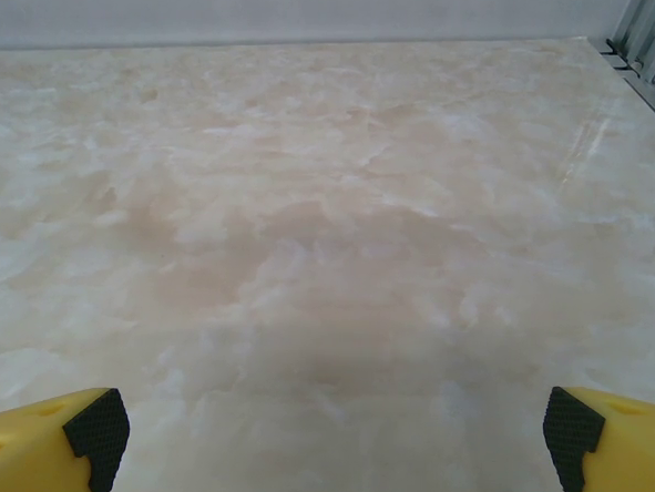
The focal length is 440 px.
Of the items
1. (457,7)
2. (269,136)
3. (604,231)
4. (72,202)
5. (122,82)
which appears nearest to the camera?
(604,231)

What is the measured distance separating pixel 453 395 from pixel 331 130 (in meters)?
0.192

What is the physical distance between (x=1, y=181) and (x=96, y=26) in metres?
0.218

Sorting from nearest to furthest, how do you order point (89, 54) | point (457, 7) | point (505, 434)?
point (505, 434), point (89, 54), point (457, 7)

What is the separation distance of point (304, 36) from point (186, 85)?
138mm

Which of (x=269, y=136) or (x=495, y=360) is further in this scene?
(x=269, y=136)

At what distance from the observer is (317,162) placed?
0.275 metres

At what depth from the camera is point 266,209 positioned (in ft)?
0.812

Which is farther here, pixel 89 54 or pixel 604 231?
pixel 89 54

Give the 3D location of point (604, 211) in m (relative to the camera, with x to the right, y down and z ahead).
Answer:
(0.158, -0.020, 0.243)

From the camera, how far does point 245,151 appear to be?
284 mm

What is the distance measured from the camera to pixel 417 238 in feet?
0.760

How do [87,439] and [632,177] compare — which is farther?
[632,177]

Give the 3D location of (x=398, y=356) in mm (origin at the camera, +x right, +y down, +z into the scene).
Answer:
(31, 47, 187)

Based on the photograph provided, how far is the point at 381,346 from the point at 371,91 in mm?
215

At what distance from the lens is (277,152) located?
11.12 inches

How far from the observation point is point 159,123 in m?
0.307

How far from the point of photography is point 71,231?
24.0 centimetres

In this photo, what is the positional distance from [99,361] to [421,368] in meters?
0.138

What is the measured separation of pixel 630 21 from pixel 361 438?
18.44 inches

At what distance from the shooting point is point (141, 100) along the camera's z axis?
1.078 ft

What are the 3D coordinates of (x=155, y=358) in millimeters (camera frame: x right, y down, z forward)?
(-74, 48, 189)

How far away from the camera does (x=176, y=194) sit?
257 mm
